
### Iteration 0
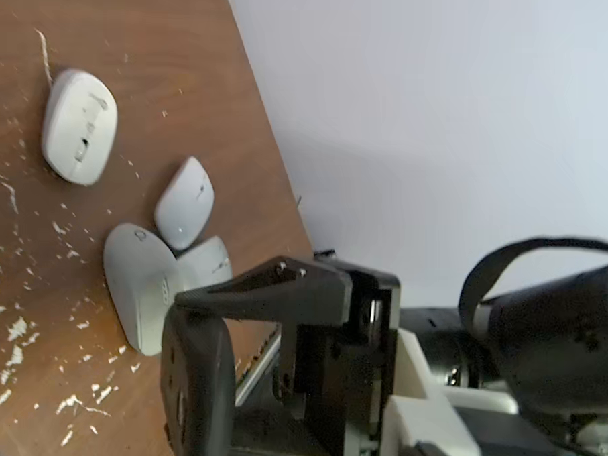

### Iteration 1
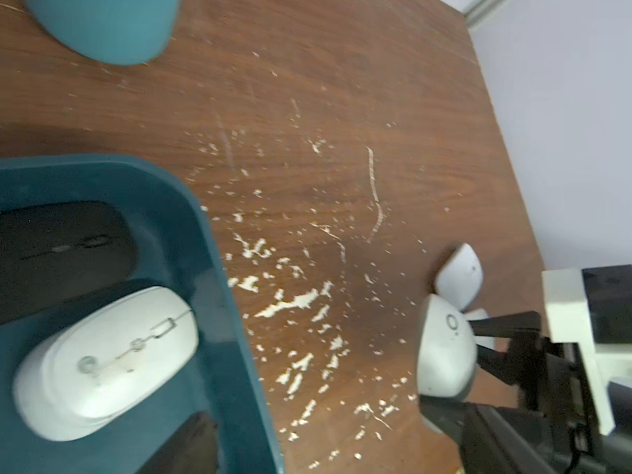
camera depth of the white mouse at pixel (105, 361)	20.8 centimeters
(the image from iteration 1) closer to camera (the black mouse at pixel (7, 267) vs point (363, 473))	the black mouse at pixel (7, 267)
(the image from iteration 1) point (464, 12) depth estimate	76.5 centimeters
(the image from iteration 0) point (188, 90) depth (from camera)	53.3 centimeters
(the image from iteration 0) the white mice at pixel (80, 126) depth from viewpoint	32.7 centimeters
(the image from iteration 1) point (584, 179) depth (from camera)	63.4 centimeters
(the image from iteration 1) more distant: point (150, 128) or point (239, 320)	point (150, 128)
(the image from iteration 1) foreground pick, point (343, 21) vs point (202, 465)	point (202, 465)
